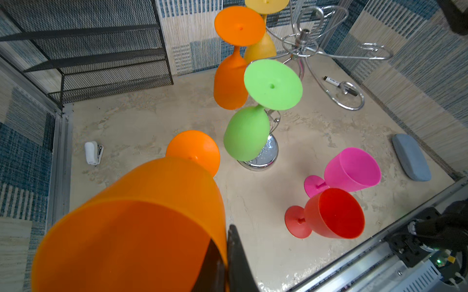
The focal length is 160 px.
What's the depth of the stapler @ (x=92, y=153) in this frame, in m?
About 0.452 m from the camera.
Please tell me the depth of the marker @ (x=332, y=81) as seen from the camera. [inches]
Approximately 27.7 in.
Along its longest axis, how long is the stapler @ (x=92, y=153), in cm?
Probably 6.4 cm.
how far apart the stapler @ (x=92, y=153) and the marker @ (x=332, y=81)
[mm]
They're about 906 mm apart.
